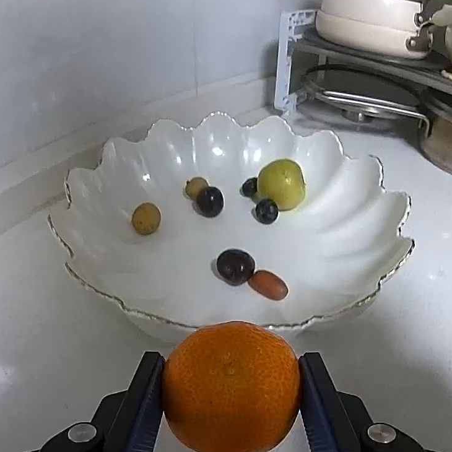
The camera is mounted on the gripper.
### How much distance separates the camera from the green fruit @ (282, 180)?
Estimated at 340 millimetres.

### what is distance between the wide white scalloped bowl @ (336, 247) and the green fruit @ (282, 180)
Somewhere around 79 millimetres.

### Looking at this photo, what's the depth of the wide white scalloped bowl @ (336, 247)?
Estimated at 324 millimetres.

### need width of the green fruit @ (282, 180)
Something like 45 millimetres.

